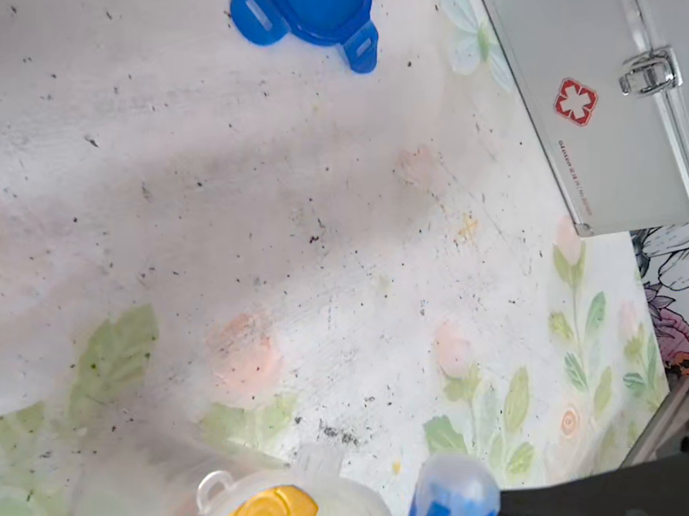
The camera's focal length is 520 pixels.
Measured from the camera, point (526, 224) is 45 centimeters away.
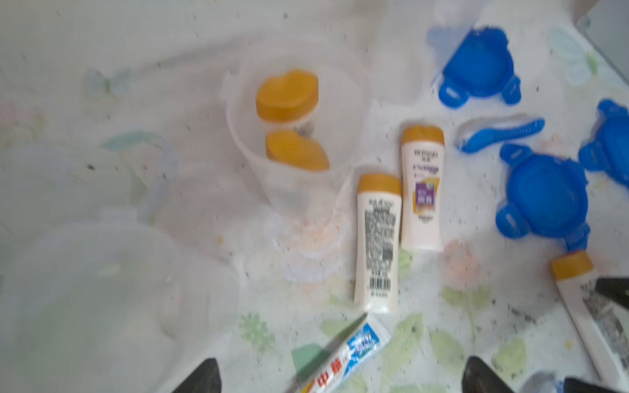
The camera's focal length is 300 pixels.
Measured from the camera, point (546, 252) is 29 centimeters away.
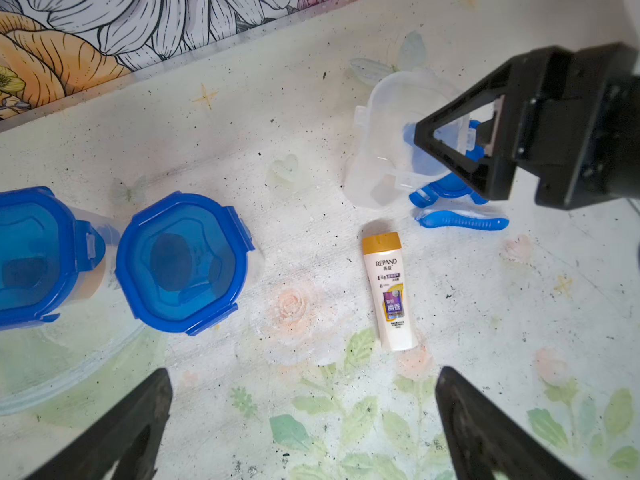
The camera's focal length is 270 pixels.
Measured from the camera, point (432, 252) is 34 centimeters away.
